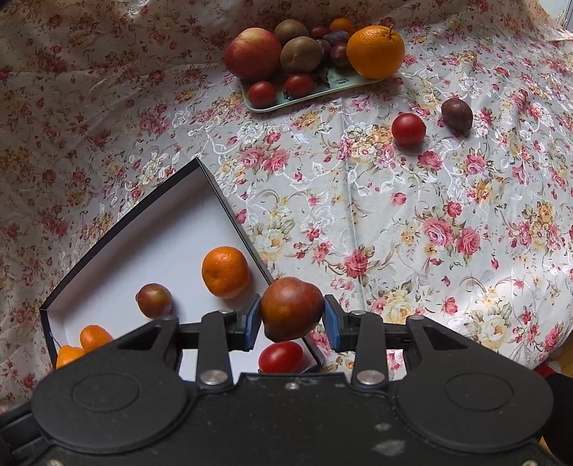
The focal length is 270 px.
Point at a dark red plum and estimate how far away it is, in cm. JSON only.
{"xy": [291, 307], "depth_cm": 11.6}
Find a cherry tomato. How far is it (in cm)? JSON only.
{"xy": [281, 357], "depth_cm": 18.2}
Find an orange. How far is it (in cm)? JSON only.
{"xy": [375, 47], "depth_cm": 21.6}
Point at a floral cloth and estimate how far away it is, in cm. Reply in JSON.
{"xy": [394, 215], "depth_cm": 22.4}
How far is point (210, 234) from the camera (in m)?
0.251
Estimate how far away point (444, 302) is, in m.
0.192
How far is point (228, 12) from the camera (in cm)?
26.6
